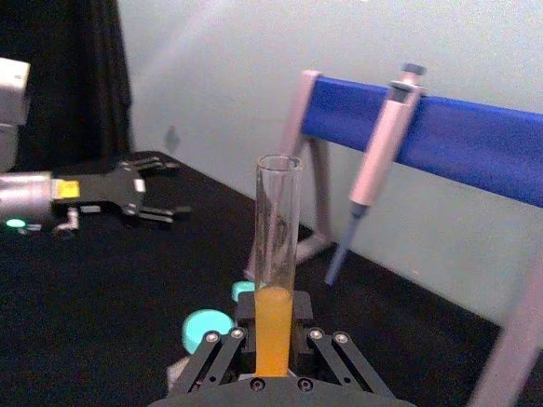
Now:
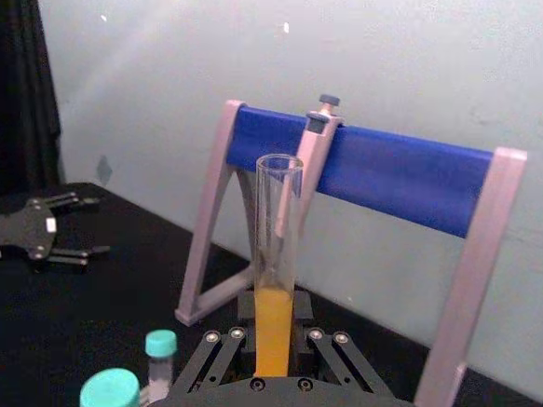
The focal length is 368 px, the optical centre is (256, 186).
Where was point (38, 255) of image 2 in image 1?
[131, 211]
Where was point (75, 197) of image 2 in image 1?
[158, 162]
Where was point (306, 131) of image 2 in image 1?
[388, 101]
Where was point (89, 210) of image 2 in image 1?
[170, 173]
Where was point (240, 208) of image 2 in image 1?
[306, 178]
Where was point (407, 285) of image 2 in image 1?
[478, 260]
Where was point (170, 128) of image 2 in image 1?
[239, 99]
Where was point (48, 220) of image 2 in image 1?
[137, 181]
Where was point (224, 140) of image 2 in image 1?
[300, 110]
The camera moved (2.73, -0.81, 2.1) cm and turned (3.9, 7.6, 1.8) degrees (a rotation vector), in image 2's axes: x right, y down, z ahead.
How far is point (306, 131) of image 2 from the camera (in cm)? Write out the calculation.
Same point in image 1: (388, 101)
Lens distortion: small
Corrected for the turn = (388, 101) rotated by (-3.9, -7.6, -1.8) degrees = (332, 127)
Parallax in x = 332 − 306 = 26 px
Pixels from centre = 332 − 256 = 76 px
Depth = (focal length × move right − pixels from centre × move ahead) / parallax = (368 × 2.73 − 76 × 2.1) / 26 = (1004.64 − 159.6) / 26 = 845.04 / 26 = 32.5 cm
